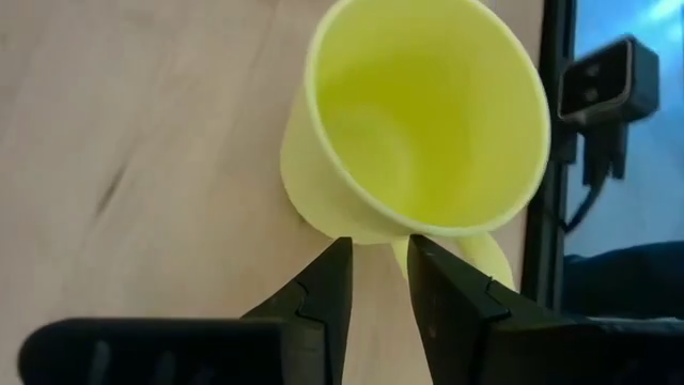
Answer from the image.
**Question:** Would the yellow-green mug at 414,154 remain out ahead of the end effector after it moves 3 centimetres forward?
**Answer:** yes

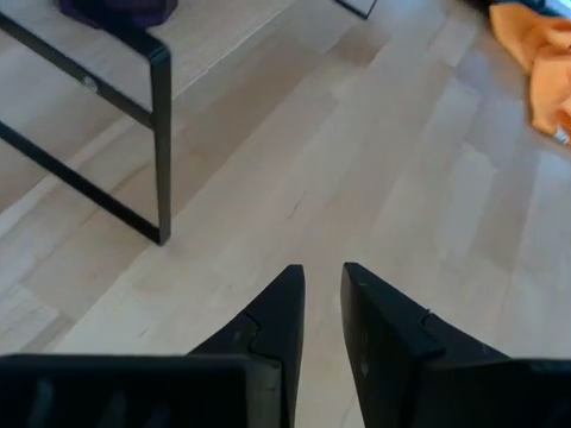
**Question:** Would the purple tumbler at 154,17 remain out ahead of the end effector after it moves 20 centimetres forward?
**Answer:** no

